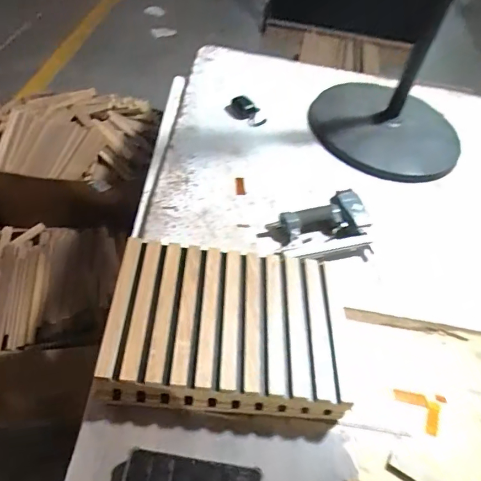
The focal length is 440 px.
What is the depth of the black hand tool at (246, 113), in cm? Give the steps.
Edges: (231, 99), (262, 125)
Actual span across the line of sight: about 9.6 cm
Span in the image = sqrt((262 - 231)^2 + (125 - 99)^2) = 40 px
Distance = focal length * actual span / span in the image = 440 * 9.6 / 40 = 105.6 cm
